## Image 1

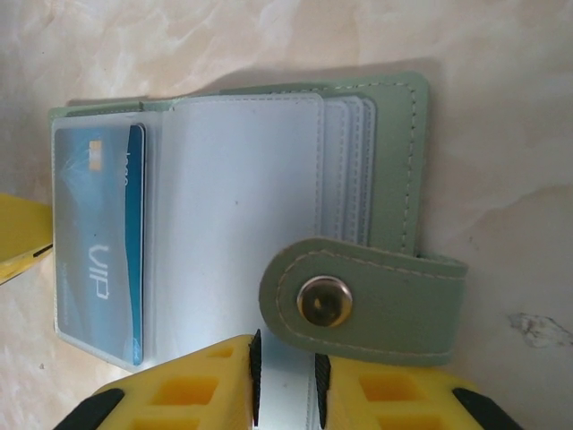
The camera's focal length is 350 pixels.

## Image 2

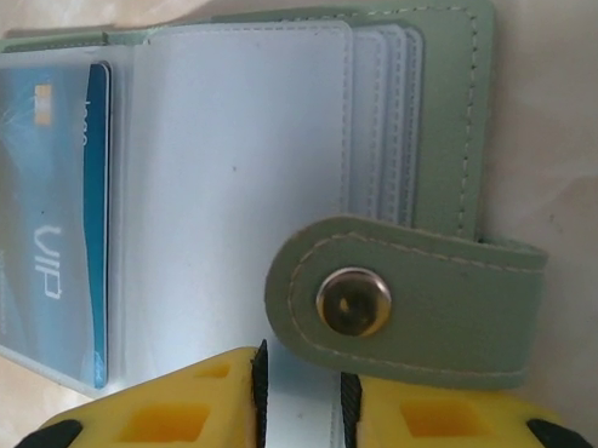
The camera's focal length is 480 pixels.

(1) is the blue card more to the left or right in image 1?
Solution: Left
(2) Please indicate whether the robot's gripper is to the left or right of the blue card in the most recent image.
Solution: Right
